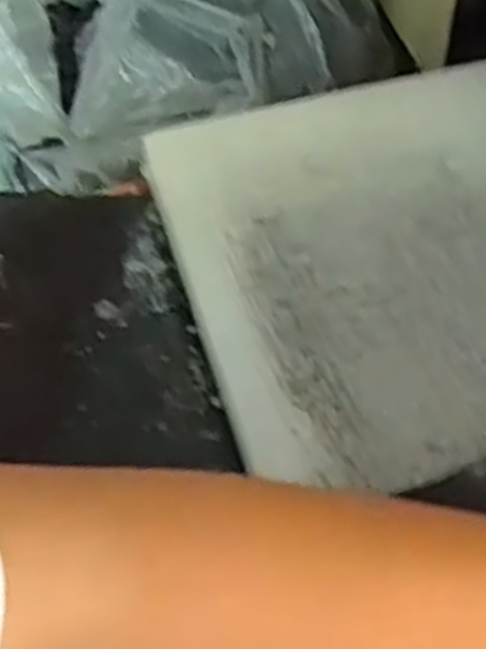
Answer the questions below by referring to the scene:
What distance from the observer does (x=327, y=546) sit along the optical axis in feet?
1.06

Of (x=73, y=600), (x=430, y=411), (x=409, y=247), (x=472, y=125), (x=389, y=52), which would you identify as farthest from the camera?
(x=389, y=52)

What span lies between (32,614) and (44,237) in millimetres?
330

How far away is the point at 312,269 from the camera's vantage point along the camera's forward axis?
577 millimetres

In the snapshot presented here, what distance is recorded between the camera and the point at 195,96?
0.78 metres

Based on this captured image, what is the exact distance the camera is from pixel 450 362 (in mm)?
540

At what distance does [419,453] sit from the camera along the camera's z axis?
50.9 cm

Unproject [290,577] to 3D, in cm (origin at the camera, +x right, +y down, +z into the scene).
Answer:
(1.5, 7.8, 31.7)

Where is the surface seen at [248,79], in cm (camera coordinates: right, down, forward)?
(0.4, -19.4, 78.0)

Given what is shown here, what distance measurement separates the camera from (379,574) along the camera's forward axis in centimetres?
32.5

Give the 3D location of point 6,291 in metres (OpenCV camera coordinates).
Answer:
(-0.130, -0.020, 0.570)

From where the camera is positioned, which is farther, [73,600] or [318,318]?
[318,318]

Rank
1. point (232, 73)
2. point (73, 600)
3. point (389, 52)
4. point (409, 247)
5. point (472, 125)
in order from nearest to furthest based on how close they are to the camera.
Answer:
1. point (73, 600)
2. point (409, 247)
3. point (472, 125)
4. point (232, 73)
5. point (389, 52)

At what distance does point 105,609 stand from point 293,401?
0.760 ft

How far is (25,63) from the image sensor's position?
797 mm

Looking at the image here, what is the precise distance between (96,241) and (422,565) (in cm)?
33.7

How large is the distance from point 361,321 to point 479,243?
91 mm

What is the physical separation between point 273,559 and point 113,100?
536mm

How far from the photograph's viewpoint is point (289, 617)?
314 mm

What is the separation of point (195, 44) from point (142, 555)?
0.54 meters

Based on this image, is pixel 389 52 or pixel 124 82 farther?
pixel 389 52

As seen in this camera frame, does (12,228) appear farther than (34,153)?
No

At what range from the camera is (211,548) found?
31.3 cm
